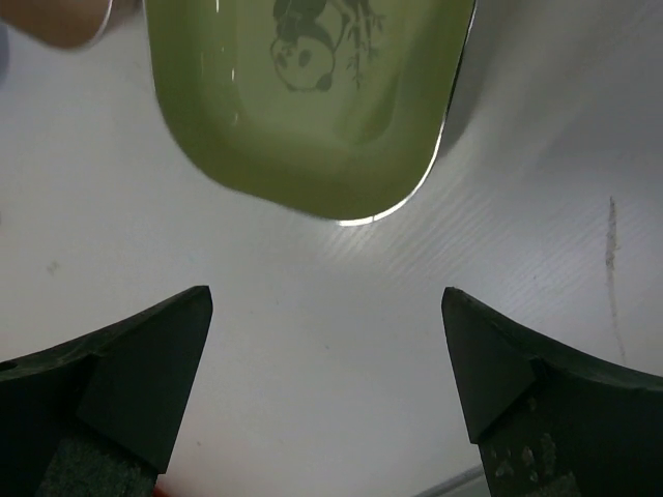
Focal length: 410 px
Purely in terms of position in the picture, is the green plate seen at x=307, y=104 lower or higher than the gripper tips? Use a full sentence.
In the picture, the green plate seen at x=307, y=104 appears higher than the gripper tips.

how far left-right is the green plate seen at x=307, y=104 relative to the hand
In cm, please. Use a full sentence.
Measured left/right from the fingertips, the green plate seen at x=307, y=104 sits 1.2 cm left.

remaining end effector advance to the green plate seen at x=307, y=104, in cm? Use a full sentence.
To be level with the green plate seen at x=307, y=104, the gripper must still advance 10.9 cm.

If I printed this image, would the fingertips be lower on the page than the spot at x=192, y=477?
No.

